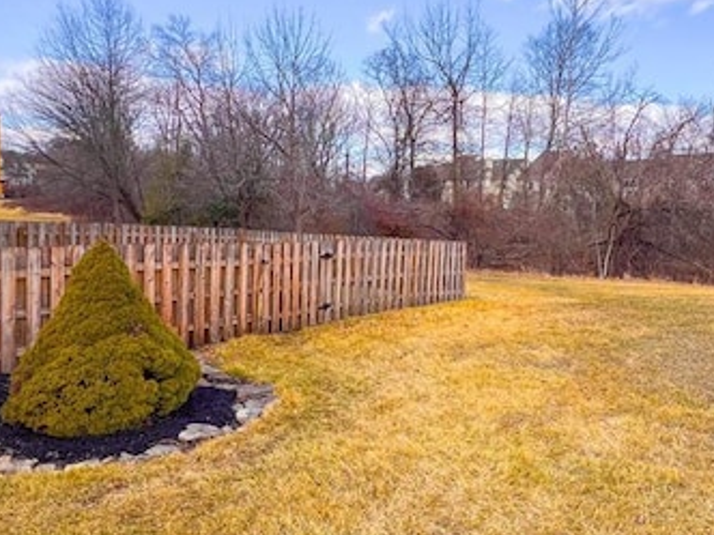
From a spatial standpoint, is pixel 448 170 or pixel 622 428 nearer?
pixel 622 428

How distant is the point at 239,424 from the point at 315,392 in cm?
85

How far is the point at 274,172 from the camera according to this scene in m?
21.7

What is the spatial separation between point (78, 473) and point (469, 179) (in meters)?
21.2

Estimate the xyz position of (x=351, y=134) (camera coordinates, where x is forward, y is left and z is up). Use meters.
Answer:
(24.08, 0.14, 5.73)

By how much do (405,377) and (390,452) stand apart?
1.74 meters

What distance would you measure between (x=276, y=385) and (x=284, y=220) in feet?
56.1

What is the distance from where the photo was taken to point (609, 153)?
21.4m

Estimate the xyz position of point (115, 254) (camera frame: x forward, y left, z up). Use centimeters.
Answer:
(454, 179, 12)

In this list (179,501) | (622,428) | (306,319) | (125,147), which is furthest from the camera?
(125,147)

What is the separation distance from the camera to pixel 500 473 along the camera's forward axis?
3328 mm

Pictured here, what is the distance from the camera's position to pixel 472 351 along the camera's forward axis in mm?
6335

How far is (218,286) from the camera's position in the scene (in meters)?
6.72

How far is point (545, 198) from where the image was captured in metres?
21.6

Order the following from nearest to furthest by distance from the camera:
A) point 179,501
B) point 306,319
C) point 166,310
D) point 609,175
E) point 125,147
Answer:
point 179,501 < point 166,310 < point 306,319 < point 609,175 < point 125,147

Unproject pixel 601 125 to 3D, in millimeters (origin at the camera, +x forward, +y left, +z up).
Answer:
(22223, -10022, 5865)

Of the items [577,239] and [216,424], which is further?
[577,239]

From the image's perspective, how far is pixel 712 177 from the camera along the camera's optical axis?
21475 mm

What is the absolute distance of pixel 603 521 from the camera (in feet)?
9.09

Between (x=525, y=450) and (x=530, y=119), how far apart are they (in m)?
22.9

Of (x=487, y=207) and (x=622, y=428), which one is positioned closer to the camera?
(x=622, y=428)

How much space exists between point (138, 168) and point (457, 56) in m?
14.4

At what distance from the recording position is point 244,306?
702cm
